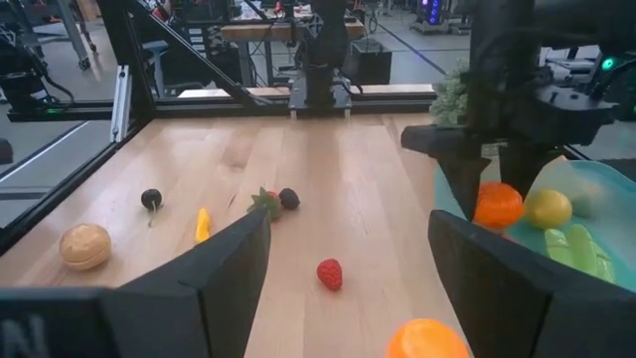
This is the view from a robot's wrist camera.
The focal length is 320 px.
<question>If a horizontal line swept down the image from its top edge, which would it touch first, the strawberry at (330, 273) or the dark berry?</question>
<answer>The dark berry.</answer>
<question>If the image were flipped left-to-right, on which side of the strawberry at (330, 273) would the dark berry be, left or right?</question>
<answer>Right.</answer>
<question>If the strawberry at (330, 273) rolls and bumps the dark berry, does the dark berry get pushed left or right as the camera sees it?</question>
<answer>Left.</answer>
